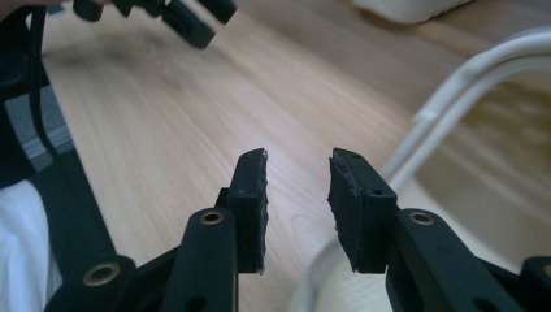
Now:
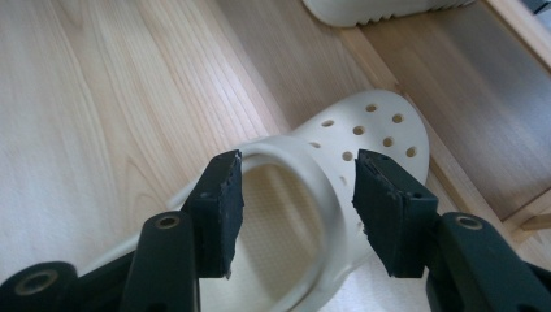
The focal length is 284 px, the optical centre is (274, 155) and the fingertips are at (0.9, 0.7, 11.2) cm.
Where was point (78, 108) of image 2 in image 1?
[198, 150]
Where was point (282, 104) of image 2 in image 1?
[396, 98]
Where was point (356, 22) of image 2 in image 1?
[430, 15]
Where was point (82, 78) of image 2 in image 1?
[193, 124]
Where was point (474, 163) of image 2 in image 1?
out of view
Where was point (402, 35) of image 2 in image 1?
[476, 17]
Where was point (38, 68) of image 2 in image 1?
[150, 125]
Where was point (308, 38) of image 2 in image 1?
[387, 43]
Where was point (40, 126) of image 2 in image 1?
[167, 174]
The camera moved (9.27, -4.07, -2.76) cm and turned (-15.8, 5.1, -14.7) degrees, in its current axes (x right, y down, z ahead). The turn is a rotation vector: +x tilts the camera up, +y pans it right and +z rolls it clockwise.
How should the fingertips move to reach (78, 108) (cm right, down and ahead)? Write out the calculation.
Same point in image 1: (198, 150)
Lens distortion: small
With the camera's turn undone = (198, 150) rotated by (15.8, -5.1, 14.7) degrees = (180, 44)
Disparity in x = 180 − 78 = 102 px
Pixels from centre = 180 − 274 = -94 px
Depth = (focal length × move right − pixels from centre × move ahead) / disparity = (284 × 9.27 − (-94) × (-2.76)) / 102 = (2632.68 − 259.44) / 102 = 2373.24 / 102 = 23.3 cm
Right of the camera ≈ -16.3 cm
Down from the camera ≈ -3.9 cm
Offset = (right, down, depth) − fingertips = (-16.3, -3.9, 23.3) − (0.9, 0.7, 11.2) = (-17.2, -4.6, 12.1) cm
Between the fingers? no
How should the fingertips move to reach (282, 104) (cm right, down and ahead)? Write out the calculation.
Same point in image 1: (396, 98)
Lens distortion: small
With the camera's turn undone = (396, 98) rotated by (15.8, -5.1, 14.7) degrees = (397, 47)
Disparity in x = 397 − 282 = 115 px
Pixels from centre = 397 − 274 = 123 px
Depth = (focal length × move right − pixels from centre × move ahead) / disparity = (284 × 9.27 − 123 × (-2.76)) / 115 = (2632.68 − (-339.48)) / 115 = 2972.16 / 115 = 25.8 cm
Right of the camera = (x − centre x) × depth / focal length = (282 − 274) × 25.8 / 284 = 0.7 cm
Down from the camera = (y − centre y) × depth / focal length = (104 − 155) × 25.8 / 284 = -4.6 cm
Offset = (right, down, depth) − fingertips = (0.7, -4.6, 25.8) − (0.9, 0.7, 11.2) = (-0.2, -5.3, 14.6) cm
Between the fingers? no
